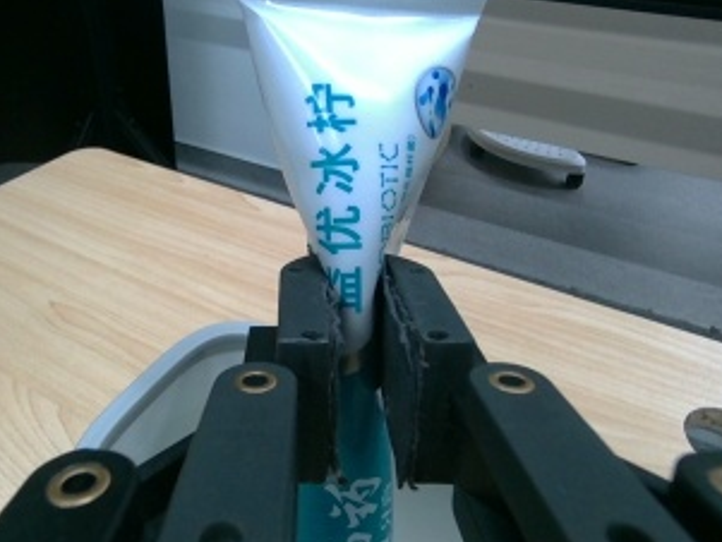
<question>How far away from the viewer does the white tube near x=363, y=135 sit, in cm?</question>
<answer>8.7cm.</answer>
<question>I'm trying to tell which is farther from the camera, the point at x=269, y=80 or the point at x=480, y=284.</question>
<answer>The point at x=480, y=284.</answer>
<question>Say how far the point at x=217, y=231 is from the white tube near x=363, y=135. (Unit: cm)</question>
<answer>33.3cm.</answer>
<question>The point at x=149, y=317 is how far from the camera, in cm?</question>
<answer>32.0cm.</answer>
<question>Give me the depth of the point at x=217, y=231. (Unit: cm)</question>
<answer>40.0cm.</answer>
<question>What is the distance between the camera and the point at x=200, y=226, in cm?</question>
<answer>40.4cm.</answer>
